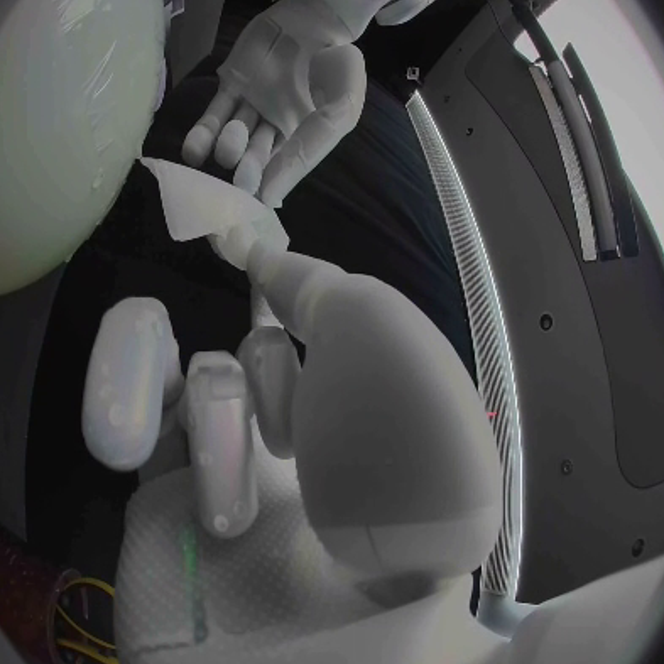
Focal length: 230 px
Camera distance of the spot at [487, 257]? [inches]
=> 49.1 in
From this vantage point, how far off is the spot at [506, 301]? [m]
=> 1.111 m
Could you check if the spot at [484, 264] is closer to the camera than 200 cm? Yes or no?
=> Yes
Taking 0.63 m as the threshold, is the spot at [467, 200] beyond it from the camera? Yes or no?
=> Yes
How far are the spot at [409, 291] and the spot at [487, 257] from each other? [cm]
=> 68.9 cm
